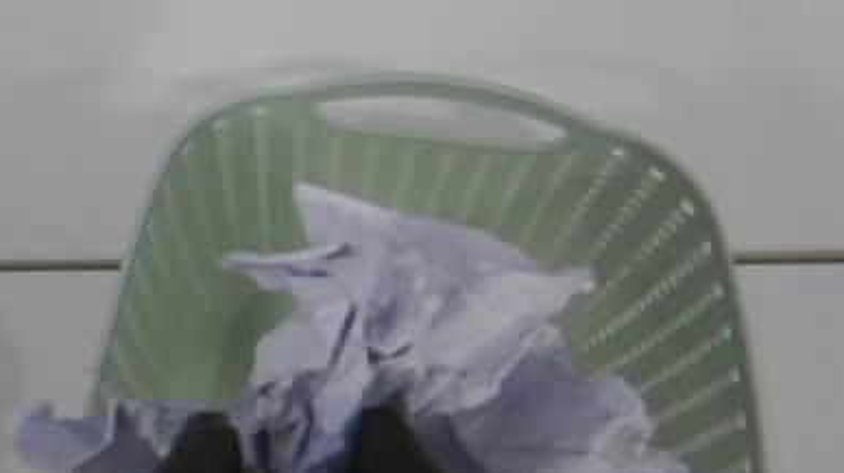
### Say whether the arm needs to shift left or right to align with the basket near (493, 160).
Right, that's it.

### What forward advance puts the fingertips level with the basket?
About 182 mm.

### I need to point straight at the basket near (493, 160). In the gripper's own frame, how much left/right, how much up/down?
Move the gripper 62 mm right and 37 mm down.

